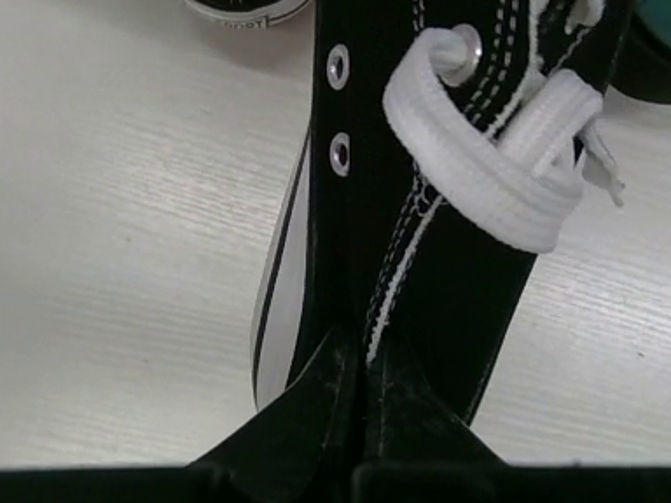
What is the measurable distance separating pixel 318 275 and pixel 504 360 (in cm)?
17.4

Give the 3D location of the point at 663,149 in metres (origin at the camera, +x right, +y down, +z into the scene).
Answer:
(0.146, -0.046, 0.293)

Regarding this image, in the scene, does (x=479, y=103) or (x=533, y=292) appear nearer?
(x=479, y=103)

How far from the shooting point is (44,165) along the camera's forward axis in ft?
0.962

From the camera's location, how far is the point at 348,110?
0.128m

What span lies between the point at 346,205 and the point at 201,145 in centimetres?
17.6

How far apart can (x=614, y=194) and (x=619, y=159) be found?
1.6 centimetres

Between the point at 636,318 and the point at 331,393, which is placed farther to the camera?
the point at 636,318

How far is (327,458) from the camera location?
8.0 centimetres

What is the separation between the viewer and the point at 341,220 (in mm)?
132

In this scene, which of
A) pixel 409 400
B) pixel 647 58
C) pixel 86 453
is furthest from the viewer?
pixel 86 453

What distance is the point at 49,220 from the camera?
0.292 meters

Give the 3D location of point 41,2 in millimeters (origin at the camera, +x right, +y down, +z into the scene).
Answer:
(-121, -103, 296)

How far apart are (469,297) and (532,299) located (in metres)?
0.173

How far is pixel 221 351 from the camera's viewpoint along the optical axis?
0.290m

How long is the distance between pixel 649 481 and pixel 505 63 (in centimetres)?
8.6

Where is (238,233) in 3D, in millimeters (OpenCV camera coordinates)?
(-40, -8, 292)

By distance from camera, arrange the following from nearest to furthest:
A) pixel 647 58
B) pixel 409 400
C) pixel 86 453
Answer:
pixel 409 400
pixel 647 58
pixel 86 453

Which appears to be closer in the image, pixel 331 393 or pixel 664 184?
pixel 331 393

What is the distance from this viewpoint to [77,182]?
293 millimetres

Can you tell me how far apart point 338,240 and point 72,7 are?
0.219m

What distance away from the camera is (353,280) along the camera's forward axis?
13.0 cm

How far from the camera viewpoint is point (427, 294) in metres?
0.126
